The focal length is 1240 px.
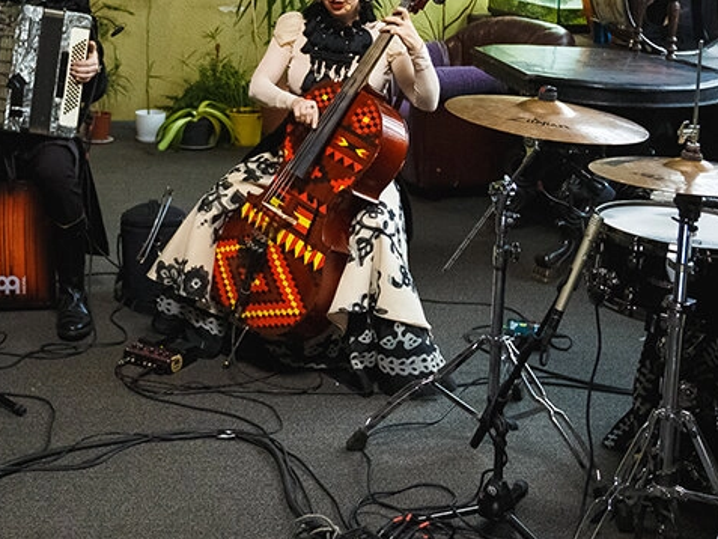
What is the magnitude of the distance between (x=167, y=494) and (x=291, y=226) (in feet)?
2.83

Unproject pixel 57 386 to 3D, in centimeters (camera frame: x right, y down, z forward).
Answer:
(-85, 33, 346)

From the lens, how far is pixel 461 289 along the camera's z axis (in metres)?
4.54

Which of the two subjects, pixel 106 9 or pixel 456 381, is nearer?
pixel 456 381

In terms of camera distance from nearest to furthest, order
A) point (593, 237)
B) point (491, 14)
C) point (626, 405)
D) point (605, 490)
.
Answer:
point (593, 237) < point (605, 490) < point (626, 405) < point (491, 14)

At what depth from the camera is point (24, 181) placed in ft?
12.8

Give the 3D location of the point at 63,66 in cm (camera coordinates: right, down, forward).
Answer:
(-91, -62, 374)

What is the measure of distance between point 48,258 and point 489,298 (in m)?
1.55

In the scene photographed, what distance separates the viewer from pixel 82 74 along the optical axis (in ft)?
12.3

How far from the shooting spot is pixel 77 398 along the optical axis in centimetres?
338

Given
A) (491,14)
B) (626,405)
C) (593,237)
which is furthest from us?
(491,14)

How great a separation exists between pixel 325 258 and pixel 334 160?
0.28 meters

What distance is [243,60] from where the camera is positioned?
7448 mm

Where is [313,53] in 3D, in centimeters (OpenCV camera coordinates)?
(-13, -61, 352)

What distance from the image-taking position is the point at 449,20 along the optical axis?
294 inches

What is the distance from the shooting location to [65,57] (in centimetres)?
373

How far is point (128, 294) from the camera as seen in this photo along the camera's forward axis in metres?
4.21

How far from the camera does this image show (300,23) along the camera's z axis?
11.9ft

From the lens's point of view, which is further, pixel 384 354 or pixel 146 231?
pixel 146 231

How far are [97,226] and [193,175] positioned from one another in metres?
2.25

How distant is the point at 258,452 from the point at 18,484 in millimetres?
595

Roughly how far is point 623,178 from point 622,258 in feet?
0.62

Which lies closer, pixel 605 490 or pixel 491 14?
pixel 605 490
